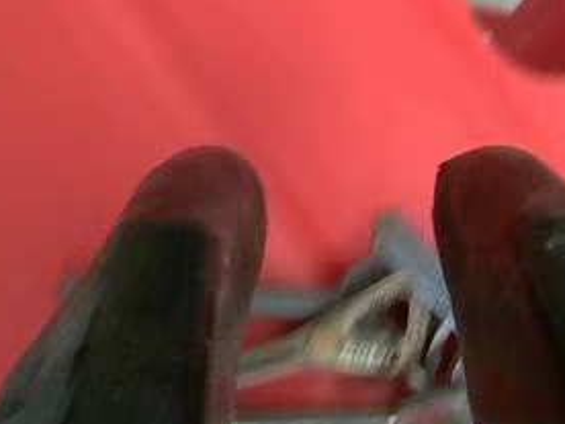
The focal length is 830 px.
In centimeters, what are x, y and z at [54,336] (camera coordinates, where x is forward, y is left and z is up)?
(6.5, 1.8, -1.0)

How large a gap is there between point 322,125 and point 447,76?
1.04 inches

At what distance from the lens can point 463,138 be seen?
0.152 meters

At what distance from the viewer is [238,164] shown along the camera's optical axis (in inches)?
3.88

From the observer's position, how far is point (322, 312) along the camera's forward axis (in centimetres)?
14.0

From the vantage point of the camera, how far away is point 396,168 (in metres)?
0.149

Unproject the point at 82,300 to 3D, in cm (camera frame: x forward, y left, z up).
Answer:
(6.7, 1.6, -0.7)

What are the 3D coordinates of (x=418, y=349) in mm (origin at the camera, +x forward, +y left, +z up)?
(139, -23, -23)

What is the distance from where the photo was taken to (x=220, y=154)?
0.099 m

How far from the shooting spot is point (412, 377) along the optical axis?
0.138 meters

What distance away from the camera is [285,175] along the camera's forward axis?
147 millimetres

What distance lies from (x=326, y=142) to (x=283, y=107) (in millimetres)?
10

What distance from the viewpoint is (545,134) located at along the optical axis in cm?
15.3

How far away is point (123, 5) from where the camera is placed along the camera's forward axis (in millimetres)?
151

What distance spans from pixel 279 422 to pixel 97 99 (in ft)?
0.213

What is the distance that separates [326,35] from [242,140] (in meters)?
0.026
